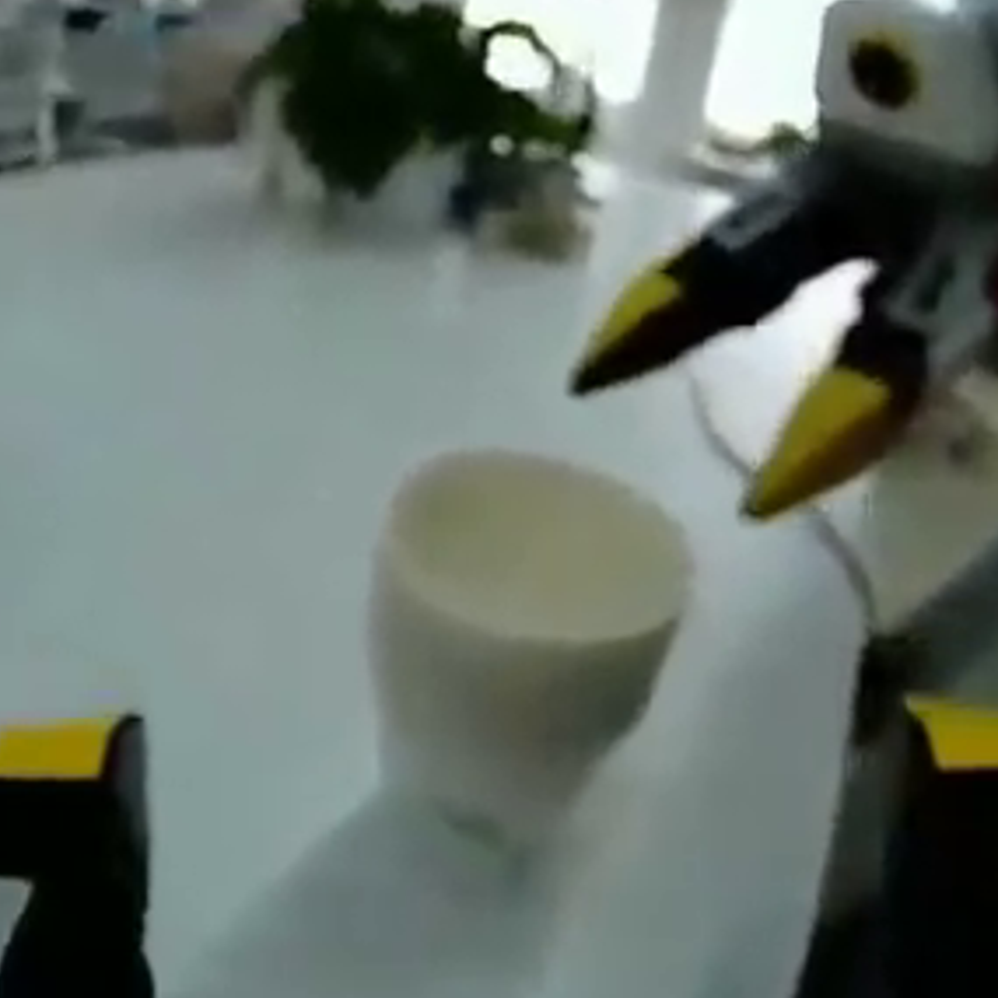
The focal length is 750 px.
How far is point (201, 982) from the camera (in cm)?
14.5
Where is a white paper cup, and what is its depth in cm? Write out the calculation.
Position in the image: (534, 583)
Endpoints: (372, 589), (648, 689)
Apparent size = √((648 − 372)² + (689 − 589)²) = 294 px
Physical size ≈ 6.5 cm
Distance = focal length × physical size / apparent size = 750 × 6.5 / 294 = 16.6 cm
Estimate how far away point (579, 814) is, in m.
0.223
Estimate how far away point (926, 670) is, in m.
0.305
